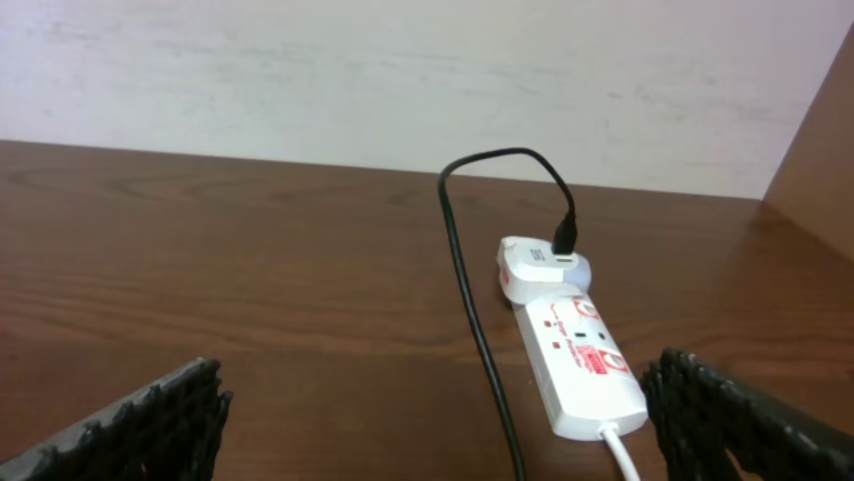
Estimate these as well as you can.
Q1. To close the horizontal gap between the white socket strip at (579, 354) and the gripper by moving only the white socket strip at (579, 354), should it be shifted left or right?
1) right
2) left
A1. 2) left

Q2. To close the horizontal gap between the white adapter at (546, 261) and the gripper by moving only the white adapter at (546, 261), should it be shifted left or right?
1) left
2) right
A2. 1) left

